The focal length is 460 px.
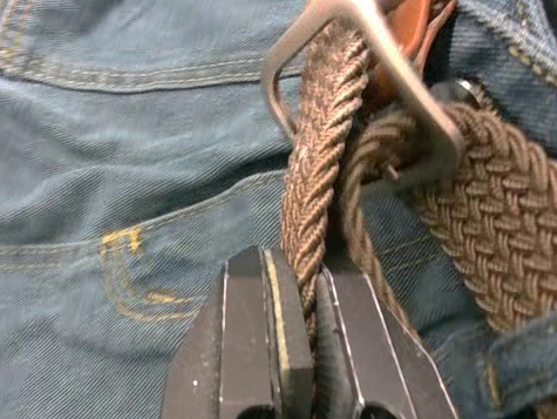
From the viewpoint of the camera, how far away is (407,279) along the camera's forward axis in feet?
0.38

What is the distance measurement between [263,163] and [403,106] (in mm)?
77

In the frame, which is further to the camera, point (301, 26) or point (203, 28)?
point (203, 28)

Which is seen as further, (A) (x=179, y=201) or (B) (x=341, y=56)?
(A) (x=179, y=201)

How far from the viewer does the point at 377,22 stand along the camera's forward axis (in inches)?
3.05

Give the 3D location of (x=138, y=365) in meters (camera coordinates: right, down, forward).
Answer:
(-0.042, 0.047, 0.136)

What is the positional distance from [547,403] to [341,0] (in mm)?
77

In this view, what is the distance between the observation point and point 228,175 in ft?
0.51

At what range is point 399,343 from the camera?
2.48 inches

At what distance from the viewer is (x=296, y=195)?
8.2cm

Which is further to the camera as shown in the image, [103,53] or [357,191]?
[103,53]

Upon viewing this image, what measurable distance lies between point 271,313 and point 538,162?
0.165 feet

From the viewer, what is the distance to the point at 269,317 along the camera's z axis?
0.07 m

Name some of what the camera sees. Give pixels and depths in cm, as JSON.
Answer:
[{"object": "braided belt", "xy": [317, 207], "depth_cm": 7.7}, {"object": "buckle", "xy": [400, 69], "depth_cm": 7.7}]

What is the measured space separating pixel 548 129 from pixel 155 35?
0.16 m

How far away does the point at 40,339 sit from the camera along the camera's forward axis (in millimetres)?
152

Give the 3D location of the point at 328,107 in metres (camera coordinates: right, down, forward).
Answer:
(0.009, -0.018, 0.081)

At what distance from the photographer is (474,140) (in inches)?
3.29
